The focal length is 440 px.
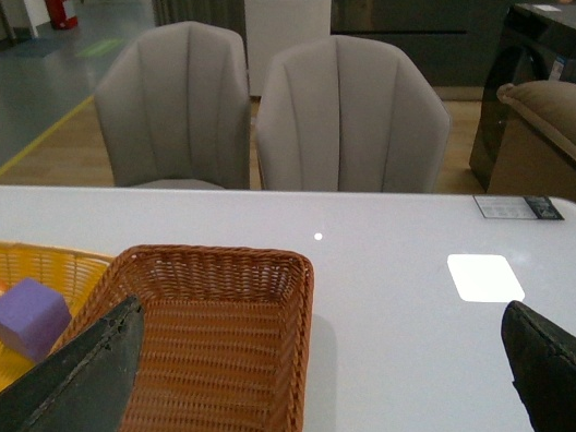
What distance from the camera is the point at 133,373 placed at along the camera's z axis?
9.3 cm

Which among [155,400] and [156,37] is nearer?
[155,400]

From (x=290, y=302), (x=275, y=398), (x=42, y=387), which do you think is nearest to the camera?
(x=42, y=387)

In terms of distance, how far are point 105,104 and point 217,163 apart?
0.34 metres

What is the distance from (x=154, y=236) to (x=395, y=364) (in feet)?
1.36

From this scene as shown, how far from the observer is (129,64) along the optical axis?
3.797ft

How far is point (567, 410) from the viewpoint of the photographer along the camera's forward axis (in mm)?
79

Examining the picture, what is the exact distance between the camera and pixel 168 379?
17.86 inches

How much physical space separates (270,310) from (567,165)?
43.93 inches

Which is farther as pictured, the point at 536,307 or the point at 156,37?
the point at 156,37

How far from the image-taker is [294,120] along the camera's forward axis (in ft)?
3.37

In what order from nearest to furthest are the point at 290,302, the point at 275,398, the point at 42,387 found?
the point at 42,387 → the point at 275,398 → the point at 290,302

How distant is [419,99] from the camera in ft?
3.31

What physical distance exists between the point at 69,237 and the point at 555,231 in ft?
2.61

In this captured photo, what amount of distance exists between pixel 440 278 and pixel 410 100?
540mm

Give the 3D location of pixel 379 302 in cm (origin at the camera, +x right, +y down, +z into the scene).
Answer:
(11.9, 11.3, 56.7)

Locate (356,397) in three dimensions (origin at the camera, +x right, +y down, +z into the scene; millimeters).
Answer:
(71, 188, 450)

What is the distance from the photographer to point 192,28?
3.683 feet

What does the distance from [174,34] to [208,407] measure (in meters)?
0.99

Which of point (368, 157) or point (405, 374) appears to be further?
point (368, 157)

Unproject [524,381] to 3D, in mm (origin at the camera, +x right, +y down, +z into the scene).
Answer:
(50, 35, 91)

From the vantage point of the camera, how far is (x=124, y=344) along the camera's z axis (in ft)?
0.29

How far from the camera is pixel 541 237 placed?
0.70m
